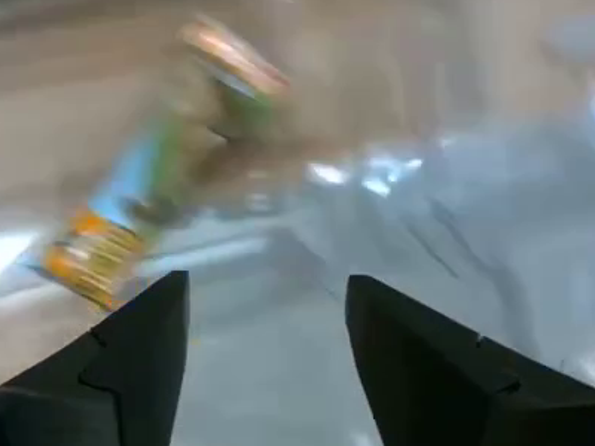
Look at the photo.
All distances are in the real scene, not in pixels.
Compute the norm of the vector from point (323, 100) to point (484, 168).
89mm.
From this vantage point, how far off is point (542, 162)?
257mm.
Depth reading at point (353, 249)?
241mm.
